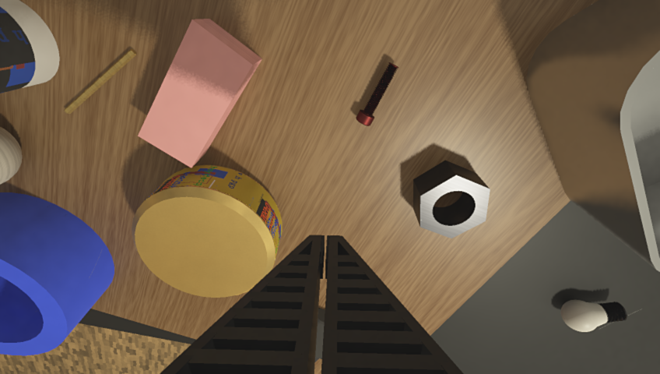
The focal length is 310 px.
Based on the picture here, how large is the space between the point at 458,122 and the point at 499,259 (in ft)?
0.37

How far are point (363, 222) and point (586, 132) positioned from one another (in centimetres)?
12.7

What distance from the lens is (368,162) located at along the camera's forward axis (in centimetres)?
18.9

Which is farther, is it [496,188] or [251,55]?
[496,188]

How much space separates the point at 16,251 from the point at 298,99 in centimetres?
18.5

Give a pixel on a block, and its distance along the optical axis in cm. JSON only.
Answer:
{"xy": [198, 91], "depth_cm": 14.9}

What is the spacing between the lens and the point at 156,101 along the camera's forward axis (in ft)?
0.50

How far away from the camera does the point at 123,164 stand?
193 mm

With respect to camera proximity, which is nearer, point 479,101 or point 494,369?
point 479,101

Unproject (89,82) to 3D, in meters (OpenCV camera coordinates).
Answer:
(-0.132, -0.057, 0.169)

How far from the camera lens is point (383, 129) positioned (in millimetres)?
178

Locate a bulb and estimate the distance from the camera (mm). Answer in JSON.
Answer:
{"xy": [591, 314], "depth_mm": 227}

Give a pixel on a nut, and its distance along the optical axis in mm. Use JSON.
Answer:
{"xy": [456, 212], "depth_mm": 194}

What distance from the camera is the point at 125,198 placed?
206mm

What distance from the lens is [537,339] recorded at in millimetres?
270

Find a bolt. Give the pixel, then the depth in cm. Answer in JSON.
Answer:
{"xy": [377, 97], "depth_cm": 16.2}

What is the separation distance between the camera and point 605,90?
4.49 inches

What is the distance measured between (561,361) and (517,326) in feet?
0.24

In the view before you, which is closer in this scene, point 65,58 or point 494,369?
point 65,58

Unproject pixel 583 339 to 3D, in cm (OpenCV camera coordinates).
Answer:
(22.2, 13.3, 26.9)

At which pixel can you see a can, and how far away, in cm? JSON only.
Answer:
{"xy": [208, 231], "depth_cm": 17.4}

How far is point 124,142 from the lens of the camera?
7.32 inches
